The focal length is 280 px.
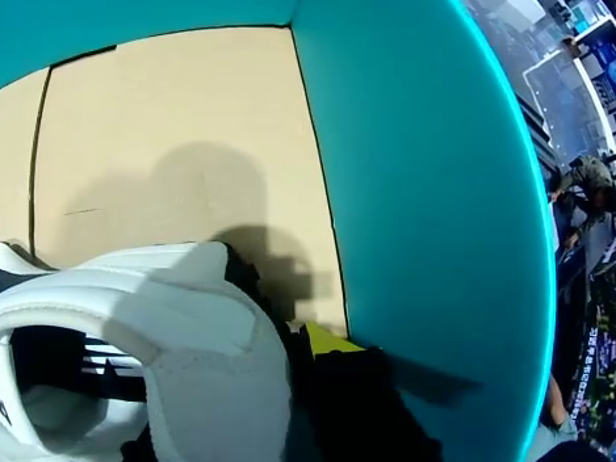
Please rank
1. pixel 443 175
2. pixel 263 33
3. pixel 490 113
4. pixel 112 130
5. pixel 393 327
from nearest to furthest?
pixel 490 113
pixel 443 175
pixel 393 327
pixel 112 130
pixel 263 33

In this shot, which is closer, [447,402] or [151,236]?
[447,402]

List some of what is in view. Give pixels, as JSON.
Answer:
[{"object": "white shoe", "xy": [118, 343]}]

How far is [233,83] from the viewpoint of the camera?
17.1cm

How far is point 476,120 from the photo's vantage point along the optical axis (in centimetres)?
6.5

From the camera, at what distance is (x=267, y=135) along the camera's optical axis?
175 millimetres

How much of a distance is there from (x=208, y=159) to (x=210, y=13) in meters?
0.120

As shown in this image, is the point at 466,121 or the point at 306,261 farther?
the point at 306,261

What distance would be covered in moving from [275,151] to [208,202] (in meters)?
0.054

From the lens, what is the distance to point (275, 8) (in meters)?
0.165

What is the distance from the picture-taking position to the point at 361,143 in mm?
131

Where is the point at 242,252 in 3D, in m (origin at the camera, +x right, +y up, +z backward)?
(-0.039, -0.013, -0.164)

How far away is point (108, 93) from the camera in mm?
143

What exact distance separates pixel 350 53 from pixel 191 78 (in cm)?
11.4

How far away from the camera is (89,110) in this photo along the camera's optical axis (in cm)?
13.9

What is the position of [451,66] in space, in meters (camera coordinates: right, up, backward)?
(0.046, 0.050, -0.067)

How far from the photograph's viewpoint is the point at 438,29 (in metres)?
0.066

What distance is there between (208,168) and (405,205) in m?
0.118
